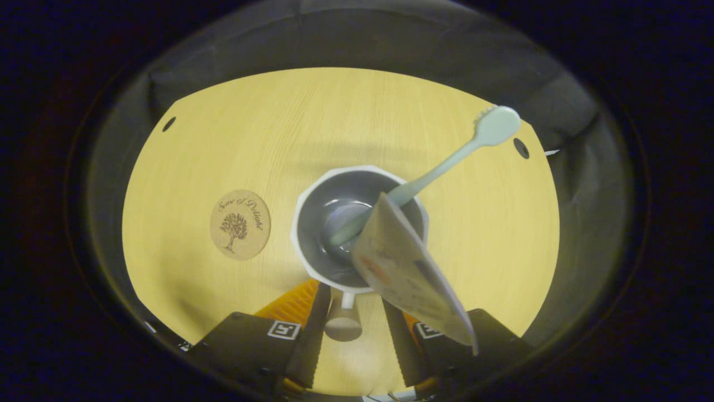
The surface at (351,101) or the coaster @ (240,224), farther from camera? -> the surface at (351,101)
Tell me if the surface at (239,227) is nearer to the camera than 10 centimetres. Answer yes or no. -> no
Which one is closer up, the surface at (388,77) or the surface at (471,216)? -> the surface at (471,216)
